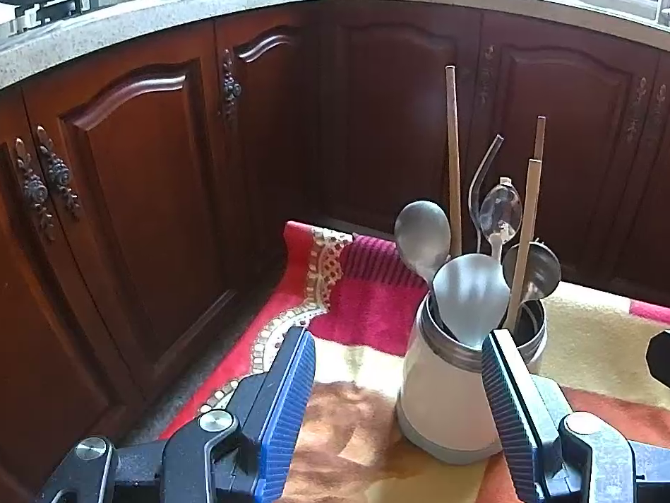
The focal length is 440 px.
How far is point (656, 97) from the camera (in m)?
0.80
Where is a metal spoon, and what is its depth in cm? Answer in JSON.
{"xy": [423, 236], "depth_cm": 29.0}
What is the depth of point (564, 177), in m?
1.00
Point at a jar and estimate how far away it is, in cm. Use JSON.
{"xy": [443, 401], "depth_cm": 27.3}
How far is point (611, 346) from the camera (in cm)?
36.6
